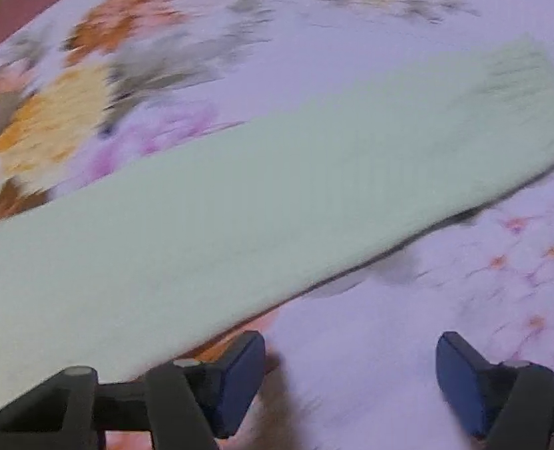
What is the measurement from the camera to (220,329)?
0.607 feet

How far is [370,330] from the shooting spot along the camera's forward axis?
166 millimetres

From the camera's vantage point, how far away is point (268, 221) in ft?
0.681

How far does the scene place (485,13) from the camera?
24.2cm

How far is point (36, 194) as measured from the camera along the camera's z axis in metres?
0.281

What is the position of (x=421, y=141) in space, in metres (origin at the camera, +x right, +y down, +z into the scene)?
(0.061, -0.036, 0.204)

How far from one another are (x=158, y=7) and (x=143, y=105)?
133 mm

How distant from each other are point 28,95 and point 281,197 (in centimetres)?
28.0

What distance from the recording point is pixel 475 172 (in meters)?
0.187

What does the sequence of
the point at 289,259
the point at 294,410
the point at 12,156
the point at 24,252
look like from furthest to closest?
the point at 12,156
the point at 24,252
the point at 289,259
the point at 294,410

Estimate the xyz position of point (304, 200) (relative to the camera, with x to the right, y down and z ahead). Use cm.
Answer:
(1.1, -1.0, 20.7)

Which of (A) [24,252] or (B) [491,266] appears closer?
(B) [491,266]

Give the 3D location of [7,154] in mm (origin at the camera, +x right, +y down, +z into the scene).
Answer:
(-201, -51, 325)

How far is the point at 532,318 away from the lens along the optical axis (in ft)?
0.483

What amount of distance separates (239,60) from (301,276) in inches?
6.14

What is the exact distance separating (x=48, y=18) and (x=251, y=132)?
0.376 metres

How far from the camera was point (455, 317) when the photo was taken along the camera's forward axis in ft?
0.516

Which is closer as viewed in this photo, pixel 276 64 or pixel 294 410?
pixel 294 410

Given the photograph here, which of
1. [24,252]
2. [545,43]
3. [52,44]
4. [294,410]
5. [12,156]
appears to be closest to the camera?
[294,410]

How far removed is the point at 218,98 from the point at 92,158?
0.272 feet

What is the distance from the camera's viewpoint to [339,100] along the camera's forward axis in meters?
0.235

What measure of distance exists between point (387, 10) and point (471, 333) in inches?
7.89

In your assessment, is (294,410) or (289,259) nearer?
(294,410)
